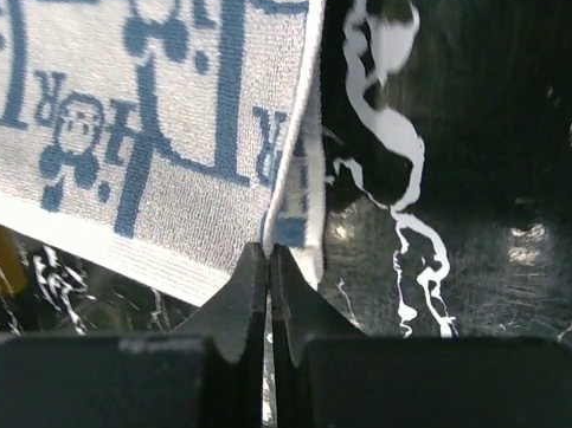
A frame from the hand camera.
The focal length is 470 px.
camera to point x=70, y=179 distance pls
0.186 m

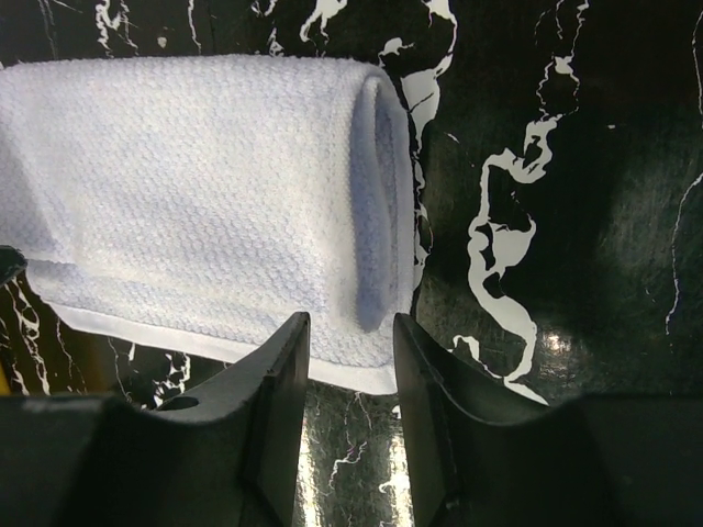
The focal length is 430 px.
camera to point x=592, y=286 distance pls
0.148 m

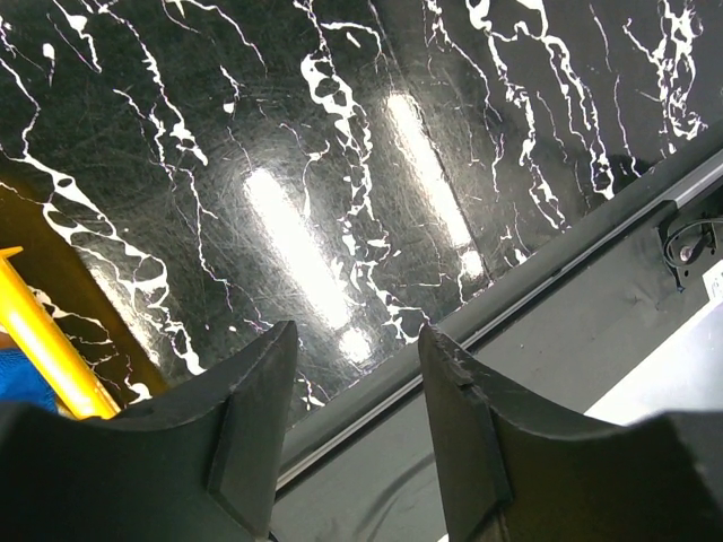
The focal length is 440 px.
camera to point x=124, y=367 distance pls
0.256 m

